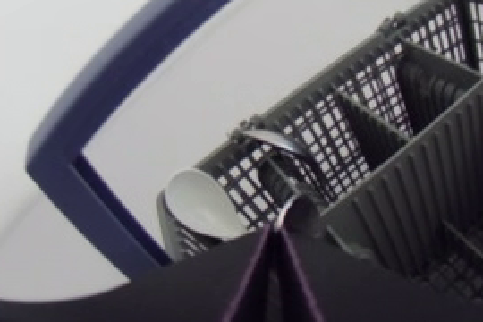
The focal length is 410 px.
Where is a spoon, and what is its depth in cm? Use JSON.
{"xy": [197, 201], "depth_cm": 19.3}
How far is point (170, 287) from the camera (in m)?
0.063
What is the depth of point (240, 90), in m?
0.466
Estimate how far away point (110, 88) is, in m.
0.078
